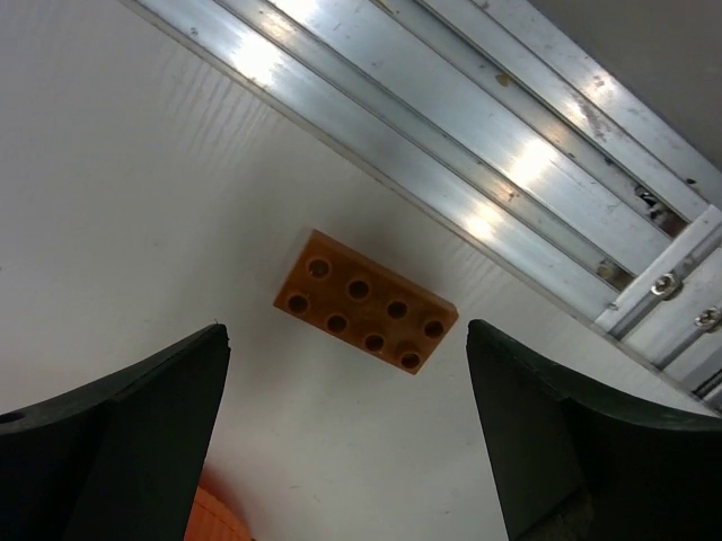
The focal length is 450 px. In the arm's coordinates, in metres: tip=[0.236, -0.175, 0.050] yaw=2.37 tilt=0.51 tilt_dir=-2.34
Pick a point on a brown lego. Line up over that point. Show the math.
Brown lego: pixel (334, 290)
Where the gripper would land: (348, 312)
Offset right in the image ≈ -0.005 m
Offset up in the image ≈ 0.009 m
Image right, in the arm's axes = (cos(yaw), sin(yaw)) = (cos(2.37), sin(2.37)) = (-0.717, 0.697)
Image up, in the arm's axes = (-sin(yaw), cos(yaw)) = (-0.697, -0.717)
Move = offset right × image right + offset up × image up = -0.005 × (-0.717, 0.697) + 0.009 × (-0.697, -0.717) = (-0.003, -0.010) m
New position = tip + move = (0.236, -0.175) + (-0.003, -0.010) = (0.233, -0.185) m
Distance to move = √((-0.003)² + (-0.010)²) = 0.010 m
Lined up to begin with (within 0.02 m)? 0.010 < 0.02, so yes
